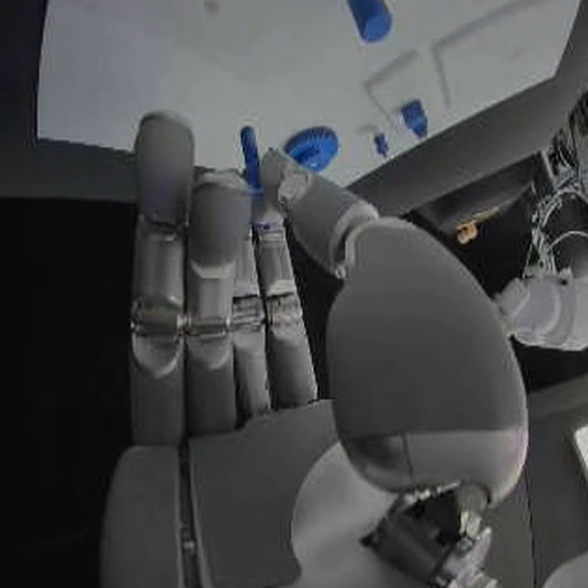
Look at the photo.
Input: Estimate depth: the peg at [363, 0]. No need to be exact. Spell it out.
Output: Eight centimetres
Input: How far back from the lens is point [409, 68]? No need to be exact. Spell it out.
Output: Sixteen centimetres
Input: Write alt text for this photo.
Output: A grey robotic hand reaches toward a pale work surface scattered with small plastic parts.
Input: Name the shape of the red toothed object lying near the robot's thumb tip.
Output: Round, but it's blue, not red.
Input: What depth would a depth sensor at the camera report for point [187, 98]? No need to be exact. Spell it out.
Output: Fifteen centimetres
Input: depth from camera for point [350, 75]
No need to be exact. Spell it out.
Output: Seventeen centimetres
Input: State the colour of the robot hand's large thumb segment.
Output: The large thumb segment is grey.
